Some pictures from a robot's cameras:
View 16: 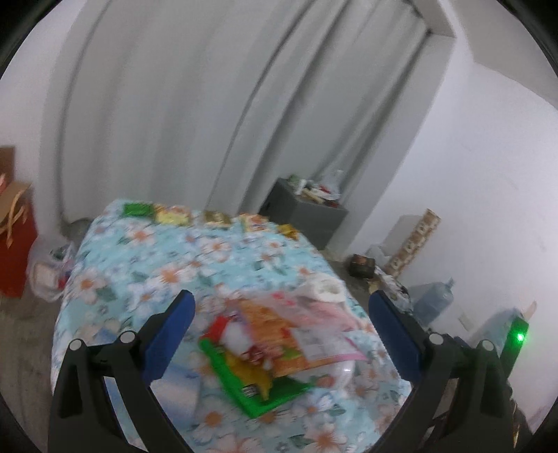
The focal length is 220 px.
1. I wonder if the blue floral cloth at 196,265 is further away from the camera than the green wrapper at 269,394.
yes
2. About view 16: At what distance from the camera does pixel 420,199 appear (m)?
1.699 m
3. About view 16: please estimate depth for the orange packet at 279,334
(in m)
0.246 m
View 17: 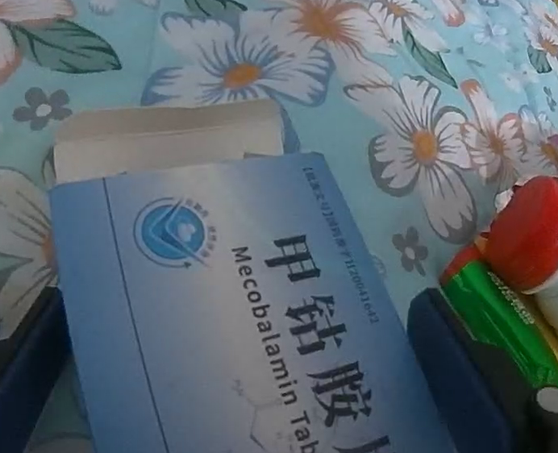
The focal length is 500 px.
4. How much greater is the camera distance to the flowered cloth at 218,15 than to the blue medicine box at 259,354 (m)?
0.092 m
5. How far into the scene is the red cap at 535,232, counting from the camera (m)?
0.153 m
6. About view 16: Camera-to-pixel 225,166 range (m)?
1.188 m
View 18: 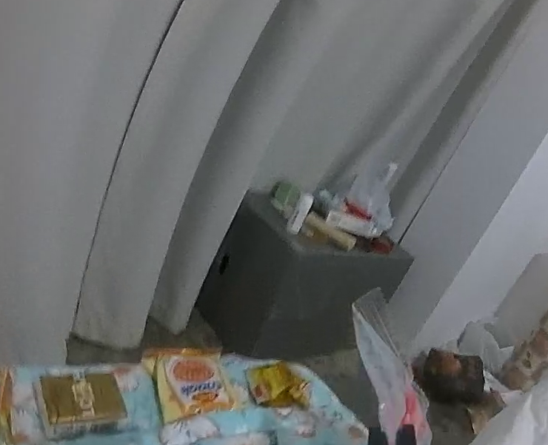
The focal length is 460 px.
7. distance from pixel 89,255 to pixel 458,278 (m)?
1.189 m
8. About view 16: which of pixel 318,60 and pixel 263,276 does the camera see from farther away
pixel 318,60
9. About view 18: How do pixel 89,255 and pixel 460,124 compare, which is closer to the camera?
pixel 89,255
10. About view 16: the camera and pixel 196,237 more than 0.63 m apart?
no
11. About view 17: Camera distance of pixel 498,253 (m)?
0.164 m
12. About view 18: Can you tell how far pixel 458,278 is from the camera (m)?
1.499 m
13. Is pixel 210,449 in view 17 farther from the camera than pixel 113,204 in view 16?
no
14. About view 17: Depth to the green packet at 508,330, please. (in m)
0.155 m
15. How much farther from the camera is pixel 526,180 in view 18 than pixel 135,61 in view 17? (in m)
1.229 m
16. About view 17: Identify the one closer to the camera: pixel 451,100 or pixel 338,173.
pixel 338,173
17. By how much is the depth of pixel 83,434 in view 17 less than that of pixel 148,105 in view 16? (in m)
0.637 m
